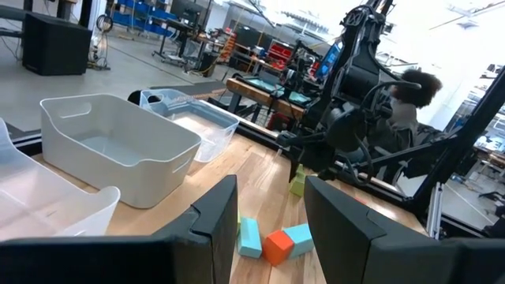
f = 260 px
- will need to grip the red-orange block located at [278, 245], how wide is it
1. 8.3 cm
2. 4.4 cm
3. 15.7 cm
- 2
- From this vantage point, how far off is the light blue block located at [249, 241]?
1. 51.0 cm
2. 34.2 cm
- 2
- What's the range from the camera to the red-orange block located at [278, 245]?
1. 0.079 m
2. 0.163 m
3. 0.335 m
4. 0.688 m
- 3
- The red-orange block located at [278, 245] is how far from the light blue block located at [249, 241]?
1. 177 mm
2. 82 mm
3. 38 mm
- 3
